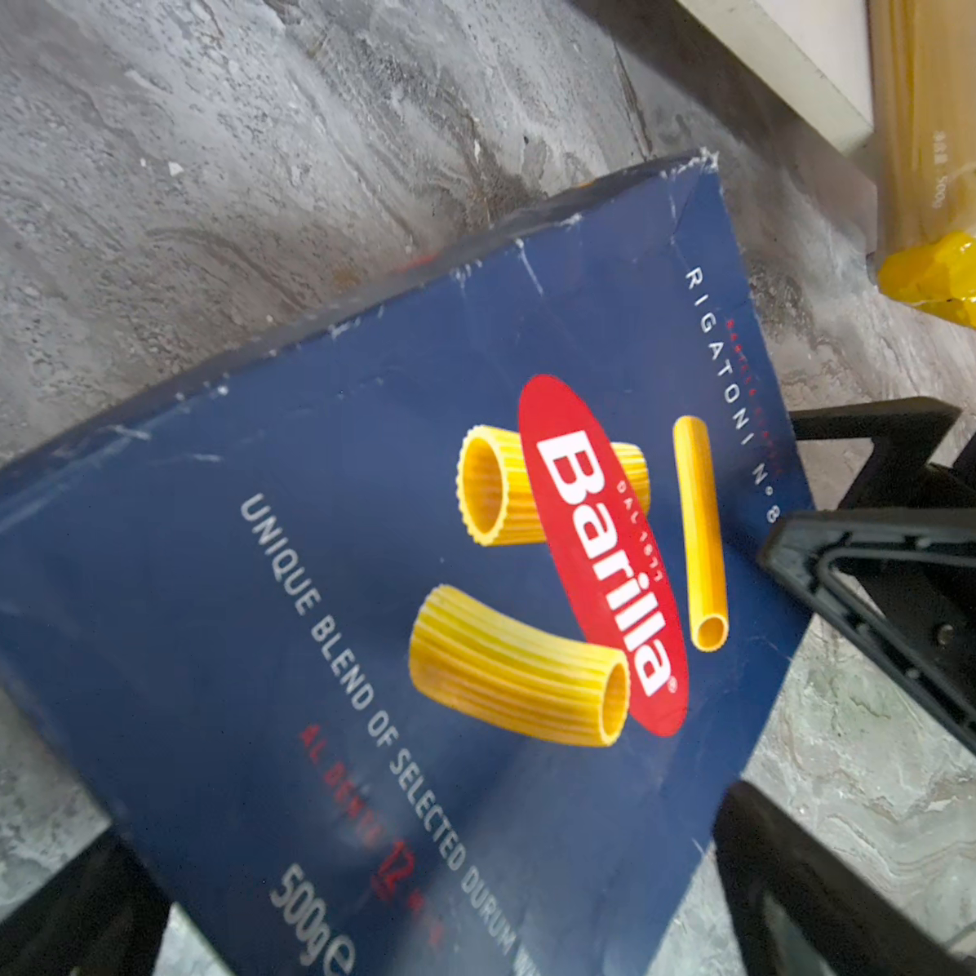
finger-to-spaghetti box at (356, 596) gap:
4 cm
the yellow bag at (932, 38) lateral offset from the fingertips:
23 cm right
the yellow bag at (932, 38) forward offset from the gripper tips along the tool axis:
25 cm
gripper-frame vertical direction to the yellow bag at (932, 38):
up
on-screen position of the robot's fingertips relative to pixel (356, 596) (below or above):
below
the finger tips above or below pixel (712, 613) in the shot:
below
